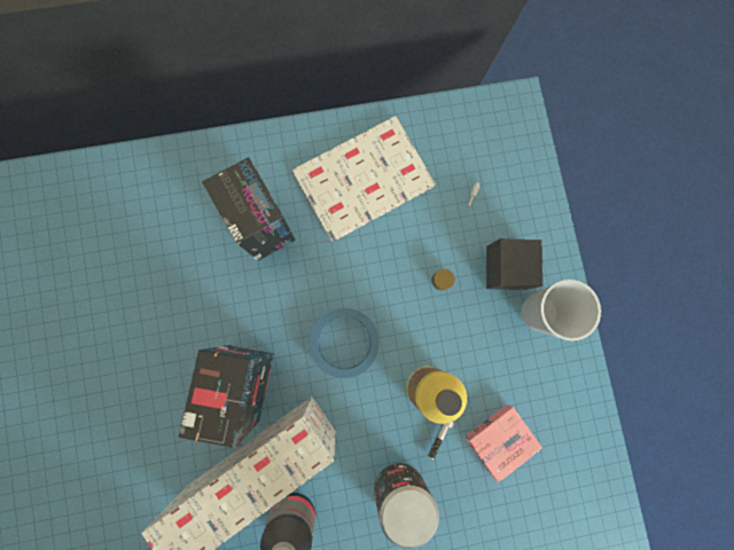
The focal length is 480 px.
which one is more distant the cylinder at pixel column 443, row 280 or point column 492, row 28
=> point column 492, row 28
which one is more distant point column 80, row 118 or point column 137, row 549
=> point column 80, row 118
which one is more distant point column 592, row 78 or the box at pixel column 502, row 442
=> point column 592, row 78
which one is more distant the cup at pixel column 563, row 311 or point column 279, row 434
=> cup at pixel column 563, row 311
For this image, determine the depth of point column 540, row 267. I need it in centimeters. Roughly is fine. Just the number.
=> 68
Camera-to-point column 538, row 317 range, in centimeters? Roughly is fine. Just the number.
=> 65
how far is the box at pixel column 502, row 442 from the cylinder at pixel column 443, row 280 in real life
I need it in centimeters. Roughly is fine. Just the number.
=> 25
